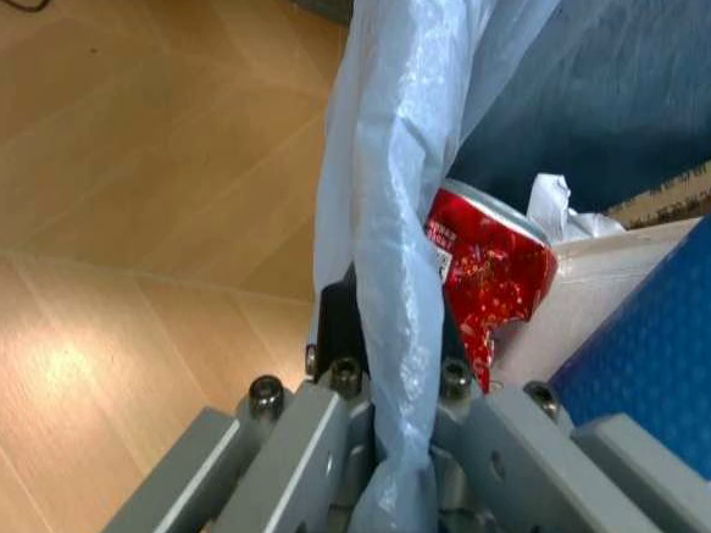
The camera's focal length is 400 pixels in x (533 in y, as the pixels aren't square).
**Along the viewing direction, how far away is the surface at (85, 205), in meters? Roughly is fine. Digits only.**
0.75

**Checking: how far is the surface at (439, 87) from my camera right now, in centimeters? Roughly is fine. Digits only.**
9

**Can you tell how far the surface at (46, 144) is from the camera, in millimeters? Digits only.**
747

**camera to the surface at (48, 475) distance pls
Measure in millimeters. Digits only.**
646

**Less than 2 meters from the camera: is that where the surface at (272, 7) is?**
Yes.

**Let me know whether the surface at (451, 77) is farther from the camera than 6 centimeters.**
Yes.

